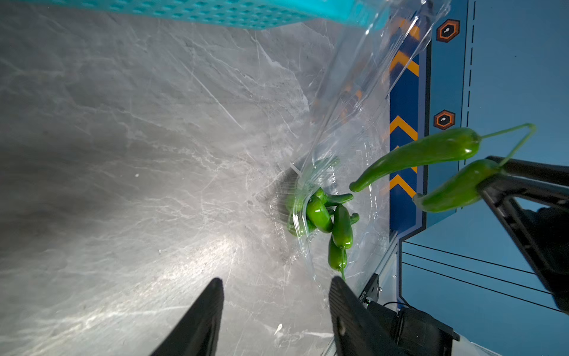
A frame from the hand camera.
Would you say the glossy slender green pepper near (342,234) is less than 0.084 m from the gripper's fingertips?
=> no
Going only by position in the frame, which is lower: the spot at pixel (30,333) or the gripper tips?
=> the spot at pixel (30,333)
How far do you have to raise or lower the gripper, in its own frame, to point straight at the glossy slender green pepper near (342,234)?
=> 0.075 m down
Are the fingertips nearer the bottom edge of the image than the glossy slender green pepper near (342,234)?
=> yes
